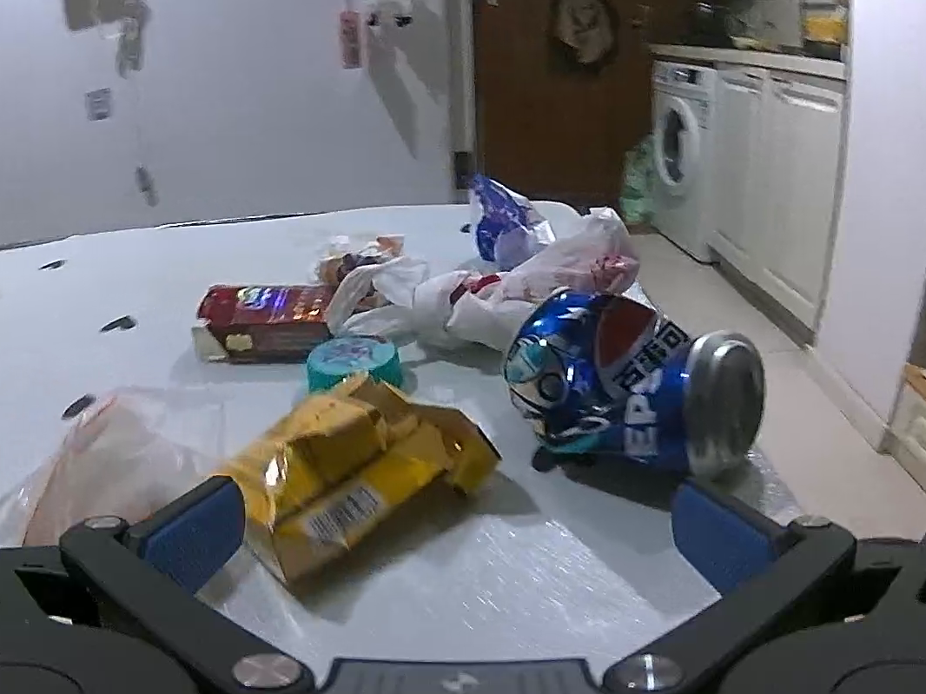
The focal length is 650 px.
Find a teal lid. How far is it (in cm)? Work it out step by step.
Location: (336, 358)
Opposite edges: (307, 365), (400, 360)
Size in pixels = √((400 − 307)² + (365 − 360)²) = 93 px
True size ≈ 4.7 cm
Distance from the camera = focal length × true size / size in pixels = 650 × 4.7 / 93 = 32.8 cm
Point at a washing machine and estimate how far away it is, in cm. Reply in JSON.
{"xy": [684, 91], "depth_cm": 257.4}
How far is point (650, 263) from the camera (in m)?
2.680
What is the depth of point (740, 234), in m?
2.266
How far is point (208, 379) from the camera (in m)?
0.349
